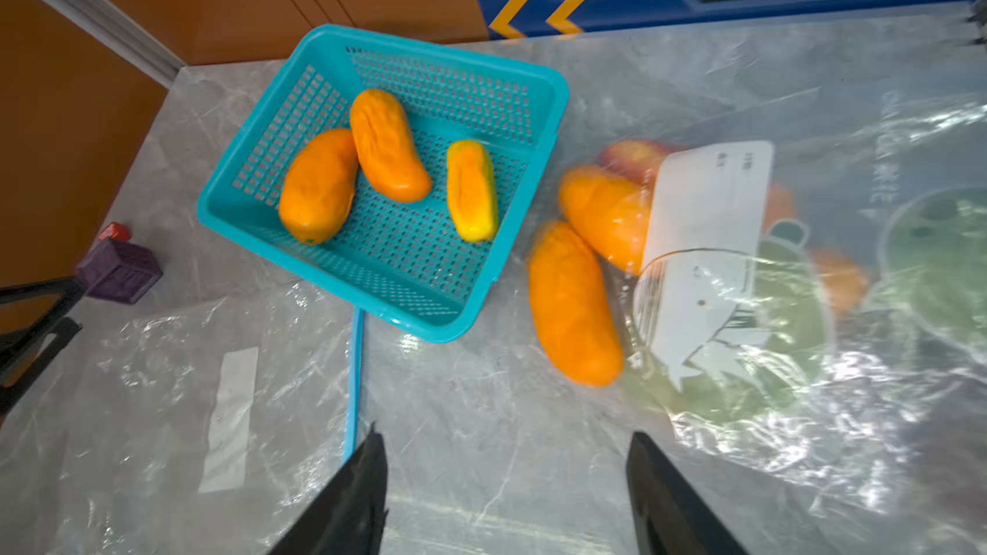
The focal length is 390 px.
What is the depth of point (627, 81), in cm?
48.1
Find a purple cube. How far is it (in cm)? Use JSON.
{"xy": [120, 272], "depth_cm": 50.0}
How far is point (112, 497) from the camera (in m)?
0.440
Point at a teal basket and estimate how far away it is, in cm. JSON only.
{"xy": [398, 262], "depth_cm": 46.1}
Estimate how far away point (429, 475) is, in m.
0.375
